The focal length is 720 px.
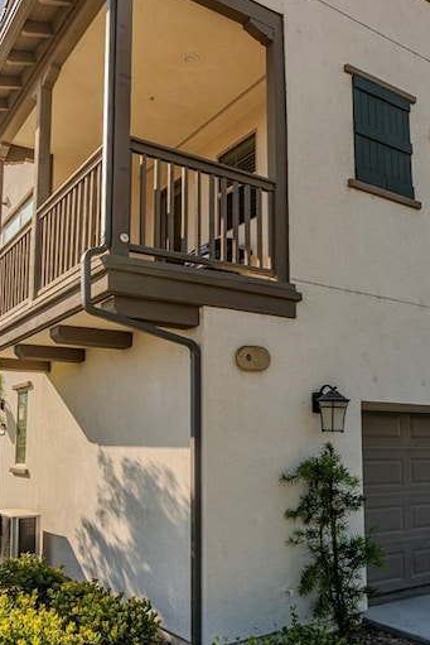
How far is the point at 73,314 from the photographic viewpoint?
23.4 ft

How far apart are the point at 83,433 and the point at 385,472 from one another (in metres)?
3.74

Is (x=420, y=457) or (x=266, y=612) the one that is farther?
(x=420, y=457)

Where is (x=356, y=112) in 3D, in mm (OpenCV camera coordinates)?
(1661, -2459, 8175)

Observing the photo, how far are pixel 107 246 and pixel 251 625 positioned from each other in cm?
354

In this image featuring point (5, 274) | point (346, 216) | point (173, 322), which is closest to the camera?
point (173, 322)

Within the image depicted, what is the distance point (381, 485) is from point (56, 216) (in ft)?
15.8

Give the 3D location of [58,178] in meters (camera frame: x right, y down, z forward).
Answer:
(-2.68, -2.48, 12.16)

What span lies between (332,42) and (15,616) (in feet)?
21.7

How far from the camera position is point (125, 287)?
610cm

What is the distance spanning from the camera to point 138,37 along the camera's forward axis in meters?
7.93

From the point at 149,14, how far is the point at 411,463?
613 cm

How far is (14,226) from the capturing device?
1329cm

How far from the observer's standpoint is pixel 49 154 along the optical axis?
8.52m

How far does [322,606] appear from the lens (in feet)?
23.1

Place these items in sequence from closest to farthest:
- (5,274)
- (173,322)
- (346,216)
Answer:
1. (173,322)
2. (346,216)
3. (5,274)

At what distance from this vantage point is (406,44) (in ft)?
29.7

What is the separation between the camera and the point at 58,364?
1054cm

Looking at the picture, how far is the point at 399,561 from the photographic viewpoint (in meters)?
8.70

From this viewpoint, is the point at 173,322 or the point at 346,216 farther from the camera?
the point at 346,216

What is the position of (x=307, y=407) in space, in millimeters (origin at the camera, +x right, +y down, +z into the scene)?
(912, 816, 7234)

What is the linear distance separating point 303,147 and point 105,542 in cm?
495
